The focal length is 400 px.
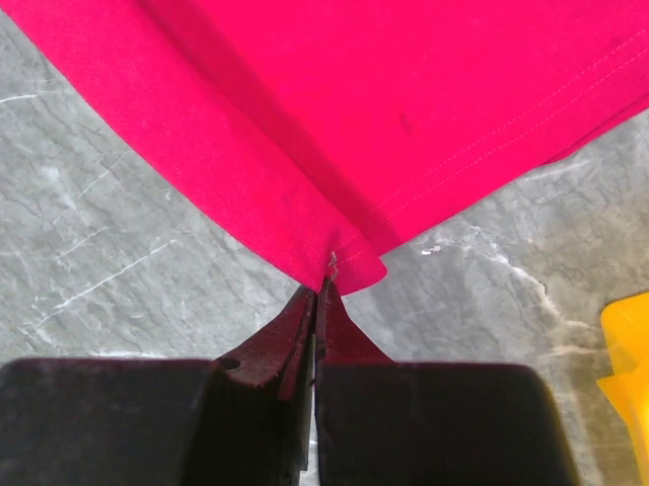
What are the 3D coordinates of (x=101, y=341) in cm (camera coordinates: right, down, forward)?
(-13.2, 5.8, 22.7)

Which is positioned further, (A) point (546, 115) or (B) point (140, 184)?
(B) point (140, 184)

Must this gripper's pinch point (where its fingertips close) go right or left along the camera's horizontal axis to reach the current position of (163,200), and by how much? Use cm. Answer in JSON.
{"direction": "left", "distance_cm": 7.5}

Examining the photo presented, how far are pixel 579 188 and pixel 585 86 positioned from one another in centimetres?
4.2

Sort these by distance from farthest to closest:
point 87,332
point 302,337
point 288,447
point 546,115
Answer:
point 87,332
point 546,115
point 302,337
point 288,447

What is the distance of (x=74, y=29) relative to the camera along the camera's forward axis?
0.520 ft

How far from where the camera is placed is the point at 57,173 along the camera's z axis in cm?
18.9

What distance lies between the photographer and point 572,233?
17.7 centimetres

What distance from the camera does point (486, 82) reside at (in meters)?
0.15

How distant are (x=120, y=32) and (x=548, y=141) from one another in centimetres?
17.7

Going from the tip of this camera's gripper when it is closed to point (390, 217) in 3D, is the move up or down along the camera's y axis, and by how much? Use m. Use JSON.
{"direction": "up", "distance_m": 0.029}

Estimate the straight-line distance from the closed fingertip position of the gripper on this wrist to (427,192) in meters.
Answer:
0.07

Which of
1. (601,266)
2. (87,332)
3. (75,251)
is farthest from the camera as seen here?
(87,332)

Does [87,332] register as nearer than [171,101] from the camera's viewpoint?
No

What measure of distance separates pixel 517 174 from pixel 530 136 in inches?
0.64

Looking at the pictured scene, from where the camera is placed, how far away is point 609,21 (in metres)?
0.14

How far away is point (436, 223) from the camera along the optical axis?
0.587ft

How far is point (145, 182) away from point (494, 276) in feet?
0.56

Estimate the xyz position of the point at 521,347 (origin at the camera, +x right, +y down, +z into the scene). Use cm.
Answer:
(9.7, 5.5, 20.3)

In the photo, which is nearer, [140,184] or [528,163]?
[528,163]

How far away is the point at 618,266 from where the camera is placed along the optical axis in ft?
0.59

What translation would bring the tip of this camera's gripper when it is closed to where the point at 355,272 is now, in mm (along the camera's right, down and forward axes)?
(16, -4, 34)

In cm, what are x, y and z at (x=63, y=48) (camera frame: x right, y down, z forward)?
(-11.1, -8.0, 16.2)

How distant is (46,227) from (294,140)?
138mm

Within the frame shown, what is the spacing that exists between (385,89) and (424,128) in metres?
0.02

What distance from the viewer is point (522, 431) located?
30 millimetres

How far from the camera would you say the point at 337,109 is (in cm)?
16.5
